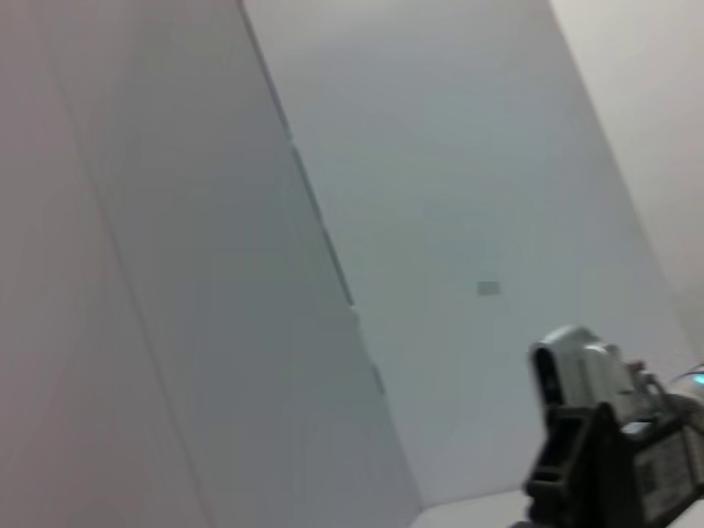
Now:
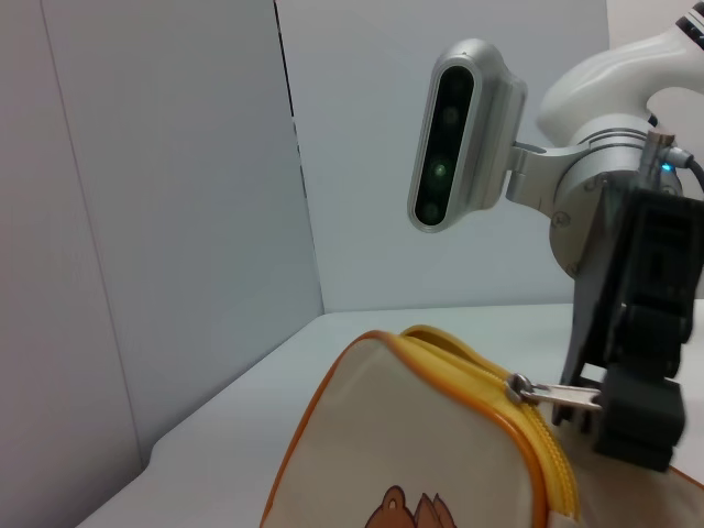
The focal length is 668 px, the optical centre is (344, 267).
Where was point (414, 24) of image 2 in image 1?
[461, 223]
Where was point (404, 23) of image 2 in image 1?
[452, 223]
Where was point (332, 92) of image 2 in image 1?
[401, 293]
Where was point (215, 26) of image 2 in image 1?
[288, 264]
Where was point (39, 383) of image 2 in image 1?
out of view
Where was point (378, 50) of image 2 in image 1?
[434, 249]
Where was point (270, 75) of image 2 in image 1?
[342, 290]
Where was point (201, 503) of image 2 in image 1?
out of view
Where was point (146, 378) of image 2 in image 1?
out of view
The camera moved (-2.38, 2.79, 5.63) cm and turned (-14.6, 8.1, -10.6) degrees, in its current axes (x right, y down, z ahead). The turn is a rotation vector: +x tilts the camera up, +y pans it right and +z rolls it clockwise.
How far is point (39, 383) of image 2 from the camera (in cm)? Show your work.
In image 1: out of view, so can't triangulate
Depth by eye ~ 49.1 cm
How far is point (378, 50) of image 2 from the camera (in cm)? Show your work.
In image 1: (434, 249)
Lens distortion: small
Corrected for the turn = (434, 249) rotated by (14.6, -8.1, 10.6) degrees = (359, 84)
Shift in y = 84 - 50 = 34 px
Pixels from centre = 84 - 267 = -183 px
Depth = (focal length * move down - pixels from centre * move ahead) / shift = (668 * 2.79 - (-183) * 5.63) / 34 = (1863.72 - (-1030.29)) / 34 = 2894.01 / 34 = 85.1 cm
